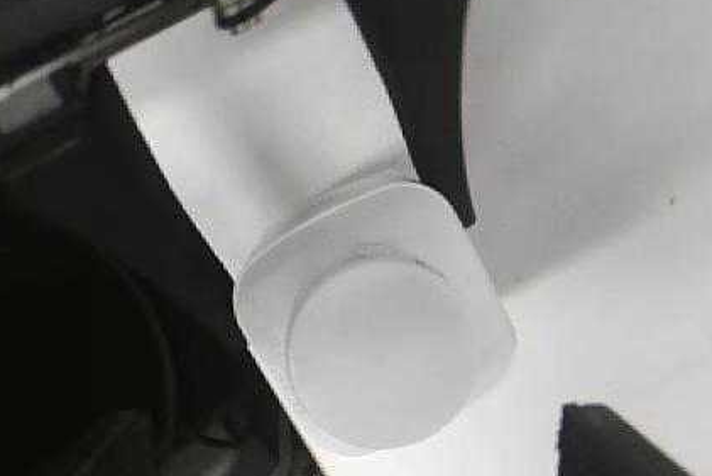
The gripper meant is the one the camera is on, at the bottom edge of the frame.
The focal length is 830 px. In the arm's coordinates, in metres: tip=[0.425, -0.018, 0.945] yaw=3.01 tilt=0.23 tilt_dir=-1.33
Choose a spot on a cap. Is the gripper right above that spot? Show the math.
Cap: pixel (379, 343)
Where the gripper would land: (374, 371)
Offset right in the picture ~ 0.000 m
Offset up in the picture ~ 0.005 m
Picture right, in the arm's axes = (cos(yaw), sin(yaw)) = (cos(3.01), sin(3.01)) = (-0.991, 0.131)
Picture up, in the arm's axes = (-sin(yaw), cos(yaw)) = (-0.131, -0.991)
Move = offset right * picture right + offset up * picture up = 0.000 * (-0.991, 0.131) + 0.005 * (-0.131, -0.991) = (-0.001, -0.005) m
Goal = tip + move = (0.425, -0.018) + (-0.001, -0.005) = (0.424, -0.023) m
Distance to move = sqrt((-0.001)**2 + (-0.005)**2) = 0.005 m
Lined up (within 0.02 m)? 0.005 < 0.02, so yes
